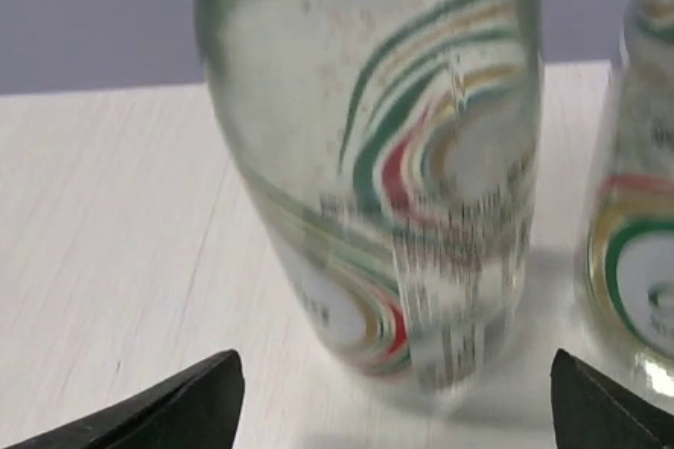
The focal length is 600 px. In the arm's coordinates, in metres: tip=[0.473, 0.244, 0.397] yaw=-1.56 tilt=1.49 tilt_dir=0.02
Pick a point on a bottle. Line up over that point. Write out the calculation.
Bottle: pixel (375, 61)
Spot straight below the gripper: (394, 368)
Offset right in the picture: about 0.009 m (measured in the arm's xy plane; from this camera angle, the point appears left of the landing spot)
Offset up in the picture: about 0.011 m
Picture right, in the arm's axes = (cos(yaw), sin(yaw)) = (cos(-1.56), sin(-1.56)) = (0.011, -1.000)
Picture up, in the arm's axes = (-sin(yaw), cos(yaw)) = (1.000, 0.011)
Move = offset right * picture right + offset up * picture up = 0.009 * (0.011, -1.000) + 0.011 * (1.000, 0.011) = (0.011, -0.009) m
Target = tip + move = (0.473, 0.244) + (0.011, -0.009) = (0.484, 0.235) m
Length of the move = sqrt(0.011^2 + (-0.009)^2) = 0.014 m
Lined up before the move (within 0.02 m)? 0.014 < 0.02, so yes
